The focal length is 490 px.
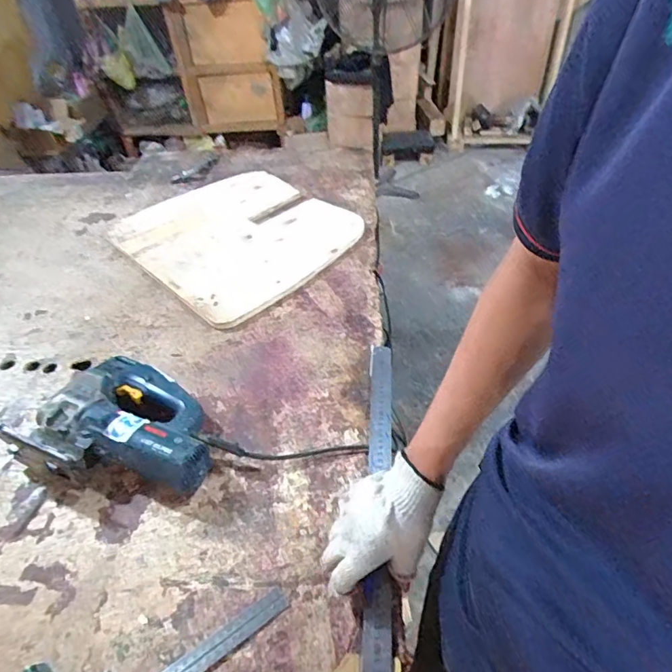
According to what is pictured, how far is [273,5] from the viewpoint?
2.126m

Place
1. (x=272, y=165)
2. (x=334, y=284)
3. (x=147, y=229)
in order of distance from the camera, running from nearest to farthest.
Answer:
(x=334, y=284) → (x=147, y=229) → (x=272, y=165)

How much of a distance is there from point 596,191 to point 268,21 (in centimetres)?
235.6

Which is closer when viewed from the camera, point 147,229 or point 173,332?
point 173,332

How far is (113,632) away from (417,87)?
252.1 cm

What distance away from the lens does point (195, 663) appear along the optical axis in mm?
488

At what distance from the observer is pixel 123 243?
3.359 feet

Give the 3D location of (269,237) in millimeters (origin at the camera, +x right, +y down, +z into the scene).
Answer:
(-135, -200, 1007)

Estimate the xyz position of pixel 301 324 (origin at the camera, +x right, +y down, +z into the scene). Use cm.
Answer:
(-5.8, -1.9, 83.7)

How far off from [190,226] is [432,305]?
1082 mm

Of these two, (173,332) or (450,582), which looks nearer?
(450,582)

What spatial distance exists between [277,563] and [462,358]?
1.015ft

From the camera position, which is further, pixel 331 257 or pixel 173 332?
pixel 331 257

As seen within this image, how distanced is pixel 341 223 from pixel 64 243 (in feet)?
1.949

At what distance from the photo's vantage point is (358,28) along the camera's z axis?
201.5cm

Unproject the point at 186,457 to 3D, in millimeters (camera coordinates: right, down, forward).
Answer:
(-181, 146, 597)

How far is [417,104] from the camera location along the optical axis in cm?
255.5

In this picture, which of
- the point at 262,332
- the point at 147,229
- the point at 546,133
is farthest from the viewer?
the point at 147,229

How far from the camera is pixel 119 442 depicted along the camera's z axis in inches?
24.03

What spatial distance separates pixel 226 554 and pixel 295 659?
136mm

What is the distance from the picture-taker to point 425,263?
2.052 metres

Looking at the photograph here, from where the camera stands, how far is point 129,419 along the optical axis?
0.635 m

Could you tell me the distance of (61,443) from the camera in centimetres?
61.4
